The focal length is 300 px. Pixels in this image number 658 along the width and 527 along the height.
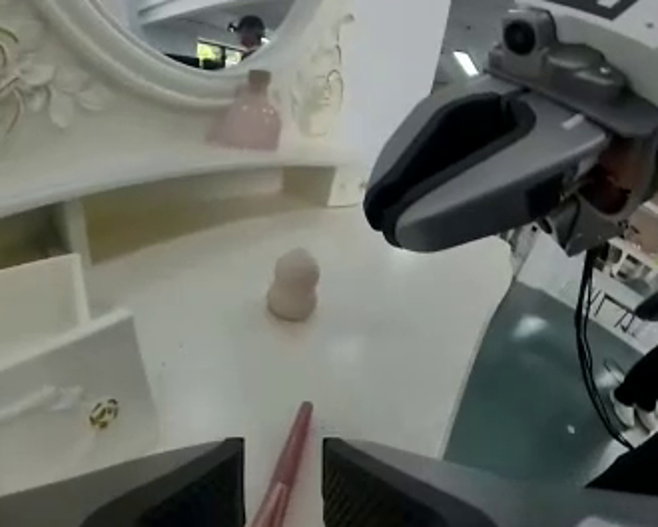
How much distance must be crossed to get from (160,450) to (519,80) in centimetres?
26.0

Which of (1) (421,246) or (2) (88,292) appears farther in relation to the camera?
(2) (88,292)

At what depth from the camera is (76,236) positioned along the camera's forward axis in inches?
7.91

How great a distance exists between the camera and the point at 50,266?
5.38 inches

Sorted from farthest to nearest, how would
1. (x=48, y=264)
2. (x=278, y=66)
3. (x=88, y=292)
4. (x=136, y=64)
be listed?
(x=278, y=66)
(x=136, y=64)
(x=88, y=292)
(x=48, y=264)

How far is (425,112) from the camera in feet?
0.528

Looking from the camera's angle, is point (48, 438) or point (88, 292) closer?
point (48, 438)

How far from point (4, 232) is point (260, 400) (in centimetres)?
28.9

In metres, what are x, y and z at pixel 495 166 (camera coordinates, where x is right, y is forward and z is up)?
(0.068, 0.117, 0.040)

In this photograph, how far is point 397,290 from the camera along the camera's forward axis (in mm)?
322

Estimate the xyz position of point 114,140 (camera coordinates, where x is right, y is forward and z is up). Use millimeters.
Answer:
(-231, 277, 144)

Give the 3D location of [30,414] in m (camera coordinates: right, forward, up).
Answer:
(-0.104, 0.067, -0.051)

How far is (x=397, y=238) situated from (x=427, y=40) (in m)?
1.123

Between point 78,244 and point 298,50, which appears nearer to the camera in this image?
point 78,244

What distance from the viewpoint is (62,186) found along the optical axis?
0.163 m

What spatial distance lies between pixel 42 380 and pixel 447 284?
1.263 ft

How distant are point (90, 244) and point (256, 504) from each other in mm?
292

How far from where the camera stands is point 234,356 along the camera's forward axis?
7.25 inches

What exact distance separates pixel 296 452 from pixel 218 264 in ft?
0.653

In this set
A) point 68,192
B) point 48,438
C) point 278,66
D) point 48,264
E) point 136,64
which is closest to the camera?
point 48,438

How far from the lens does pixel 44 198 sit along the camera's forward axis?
0.150 meters

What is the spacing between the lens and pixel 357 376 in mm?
198

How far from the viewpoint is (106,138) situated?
26.8cm
